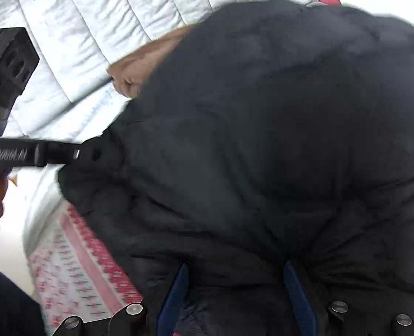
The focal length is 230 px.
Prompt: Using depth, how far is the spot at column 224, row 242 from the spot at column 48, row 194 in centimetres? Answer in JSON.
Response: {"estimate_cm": 41}

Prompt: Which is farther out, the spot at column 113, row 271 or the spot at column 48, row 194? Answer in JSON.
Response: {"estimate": "spot at column 48, row 194"}

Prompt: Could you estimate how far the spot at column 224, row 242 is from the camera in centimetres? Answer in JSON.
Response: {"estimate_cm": 12}

